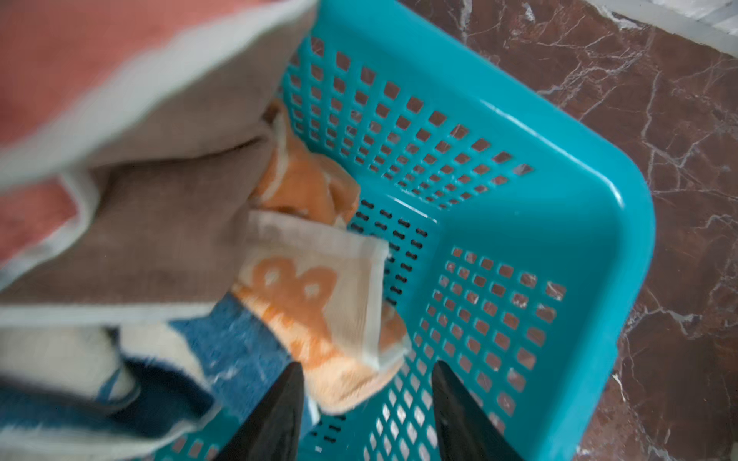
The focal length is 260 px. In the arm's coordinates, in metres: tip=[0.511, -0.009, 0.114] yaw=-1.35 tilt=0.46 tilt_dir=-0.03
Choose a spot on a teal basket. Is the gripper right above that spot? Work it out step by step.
Teal basket: pixel (508, 207)
Where the gripper would land: (358, 349)
Offset right in the picture ≈ 0.081 m
Offset up in the picture ≈ 0.062 m
Picture right, in the arm's axes = (cos(yaw), sin(yaw)) = (cos(-1.35), sin(-1.35)) = (0.219, -0.976)
Picture up, in the arm's axes = (-sin(yaw), cos(yaw)) = (0.976, 0.219)
Move = offset right × picture right + offset up × picture up = 0.081 × (0.219, -0.976) + 0.062 × (0.976, 0.219) = (0.078, -0.065) m
New position = tip + move = (0.511, -0.009) + (0.078, -0.065) = (0.589, -0.074) m
Length of the move = √(0.078² + (-0.065)²) = 0.102 m
Lined up (within 0.02 m)? 0.102 ≥ 0.02, so no
